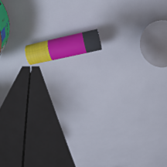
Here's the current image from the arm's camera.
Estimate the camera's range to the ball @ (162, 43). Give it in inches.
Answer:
6.1
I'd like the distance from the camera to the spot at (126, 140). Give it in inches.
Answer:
11.4
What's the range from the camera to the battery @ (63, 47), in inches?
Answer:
6.8
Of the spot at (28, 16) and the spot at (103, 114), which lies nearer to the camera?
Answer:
spot at (28, 16)
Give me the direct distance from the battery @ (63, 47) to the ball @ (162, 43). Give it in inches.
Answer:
3.1
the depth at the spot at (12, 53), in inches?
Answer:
7.7
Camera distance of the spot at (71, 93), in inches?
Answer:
9.0
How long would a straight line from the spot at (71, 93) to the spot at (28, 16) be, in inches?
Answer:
3.8
